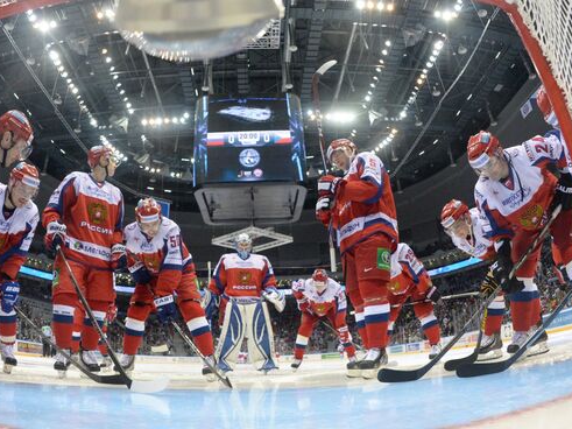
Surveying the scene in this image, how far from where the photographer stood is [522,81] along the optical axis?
47.9ft

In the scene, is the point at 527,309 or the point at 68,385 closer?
the point at 68,385

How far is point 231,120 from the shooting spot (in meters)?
9.09

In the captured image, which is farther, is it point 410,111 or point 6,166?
point 410,111

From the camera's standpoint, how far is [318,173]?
19.4 m

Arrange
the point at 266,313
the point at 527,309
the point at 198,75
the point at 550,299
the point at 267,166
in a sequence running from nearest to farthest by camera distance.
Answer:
1. the point at 527,309
2. the point at 266,313
3. the point at 267,166
4. the point at 550,299
5. the point at 198,75

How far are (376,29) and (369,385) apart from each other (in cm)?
1032

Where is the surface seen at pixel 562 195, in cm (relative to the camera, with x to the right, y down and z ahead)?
(148, -10, 308)

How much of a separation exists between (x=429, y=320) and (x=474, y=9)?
300 inches

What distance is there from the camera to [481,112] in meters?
16.3

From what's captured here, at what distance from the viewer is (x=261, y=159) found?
8.80 m

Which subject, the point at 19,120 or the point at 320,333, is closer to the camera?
the point at 19,120

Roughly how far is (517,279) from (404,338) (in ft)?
45.3

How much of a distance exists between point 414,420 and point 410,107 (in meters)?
14.4

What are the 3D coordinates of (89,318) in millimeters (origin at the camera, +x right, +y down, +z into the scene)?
(-1335, 707, 3684)

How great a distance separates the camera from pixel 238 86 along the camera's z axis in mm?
13983

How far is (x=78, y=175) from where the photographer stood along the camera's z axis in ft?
12.7

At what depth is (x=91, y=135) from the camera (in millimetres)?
15399

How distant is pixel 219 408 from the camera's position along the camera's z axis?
2022 millimetres

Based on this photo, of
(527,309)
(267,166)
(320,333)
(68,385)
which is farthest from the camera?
(320,333)

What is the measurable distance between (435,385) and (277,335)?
802 inches

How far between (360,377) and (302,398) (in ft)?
3.51

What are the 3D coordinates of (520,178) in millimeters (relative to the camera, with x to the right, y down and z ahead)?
(1325, -202, 3230)
